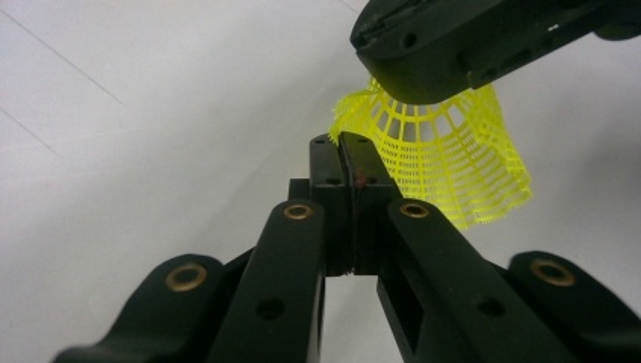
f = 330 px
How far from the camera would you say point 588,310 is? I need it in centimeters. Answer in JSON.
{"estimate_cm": 4.0}
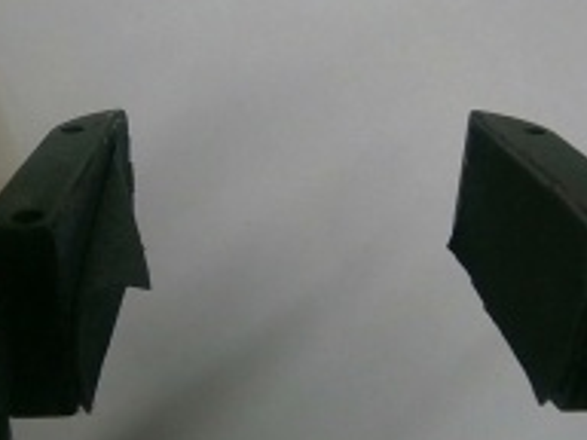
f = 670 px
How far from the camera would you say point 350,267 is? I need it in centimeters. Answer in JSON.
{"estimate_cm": 15.4}
